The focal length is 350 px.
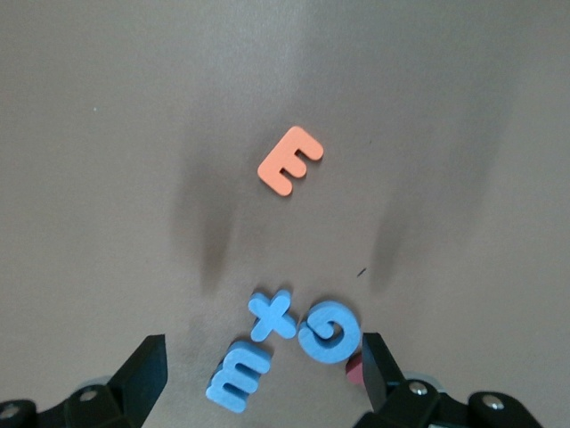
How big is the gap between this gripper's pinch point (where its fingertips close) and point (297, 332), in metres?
0.031

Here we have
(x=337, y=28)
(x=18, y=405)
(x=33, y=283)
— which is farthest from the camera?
(x=33, y=283)

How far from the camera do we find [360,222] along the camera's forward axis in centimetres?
18.0

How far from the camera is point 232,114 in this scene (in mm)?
173

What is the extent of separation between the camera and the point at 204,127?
175 millimetres

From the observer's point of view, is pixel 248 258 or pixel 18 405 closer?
pixel 18 405

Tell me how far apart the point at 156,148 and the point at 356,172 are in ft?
0.340

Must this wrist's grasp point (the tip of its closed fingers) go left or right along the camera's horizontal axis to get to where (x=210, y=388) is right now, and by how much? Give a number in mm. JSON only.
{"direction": "left", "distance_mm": 31}

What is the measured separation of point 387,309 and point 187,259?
112mm

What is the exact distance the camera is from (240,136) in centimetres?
17.5

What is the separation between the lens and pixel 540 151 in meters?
0.173

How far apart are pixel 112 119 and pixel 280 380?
16.7 centimetres

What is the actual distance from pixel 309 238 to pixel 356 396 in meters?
0.096

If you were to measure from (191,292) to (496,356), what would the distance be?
0.172 m

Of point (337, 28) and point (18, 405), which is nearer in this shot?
point (18, 405)

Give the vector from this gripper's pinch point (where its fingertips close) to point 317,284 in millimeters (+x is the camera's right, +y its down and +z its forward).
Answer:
(27, -22, 22)

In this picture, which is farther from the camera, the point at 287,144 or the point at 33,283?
the point at 33,283

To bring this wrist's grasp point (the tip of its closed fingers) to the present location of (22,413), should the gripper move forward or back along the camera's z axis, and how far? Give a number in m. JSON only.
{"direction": "back", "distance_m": 0.068}

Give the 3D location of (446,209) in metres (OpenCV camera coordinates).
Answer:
(0.083, -0.003, 0.178)

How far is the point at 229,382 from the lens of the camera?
0.614ft

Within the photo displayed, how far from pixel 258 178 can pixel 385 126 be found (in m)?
0.069

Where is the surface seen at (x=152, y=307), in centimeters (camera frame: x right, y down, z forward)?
(-7.4, 5.0, 18.9)

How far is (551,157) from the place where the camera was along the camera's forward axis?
0.173 meters

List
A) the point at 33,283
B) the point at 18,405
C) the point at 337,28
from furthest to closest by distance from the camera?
the point at 33,283 > the point at 337,28 > the point at 18,405

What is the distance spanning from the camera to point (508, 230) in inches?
7.05

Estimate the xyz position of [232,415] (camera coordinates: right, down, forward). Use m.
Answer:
(-0.031, 0.116, 0.198)

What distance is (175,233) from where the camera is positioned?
0.183 metres
